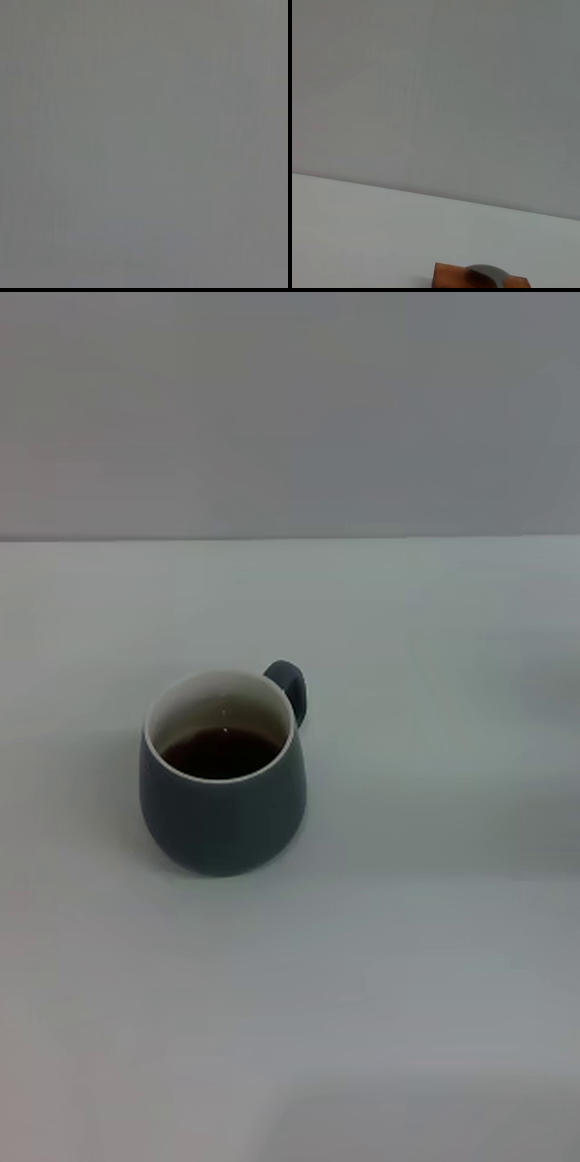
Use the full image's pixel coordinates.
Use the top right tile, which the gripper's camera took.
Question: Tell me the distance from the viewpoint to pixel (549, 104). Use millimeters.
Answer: 469 millimeters.

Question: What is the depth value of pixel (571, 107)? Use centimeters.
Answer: 47.0 centimeters.

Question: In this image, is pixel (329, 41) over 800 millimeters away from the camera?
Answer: No.

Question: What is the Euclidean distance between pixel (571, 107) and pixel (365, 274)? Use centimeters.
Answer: 27.3 centimeters.

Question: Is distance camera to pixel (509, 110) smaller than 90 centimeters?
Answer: Yes.

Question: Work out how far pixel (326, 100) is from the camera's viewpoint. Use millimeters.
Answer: 465 millimeters.

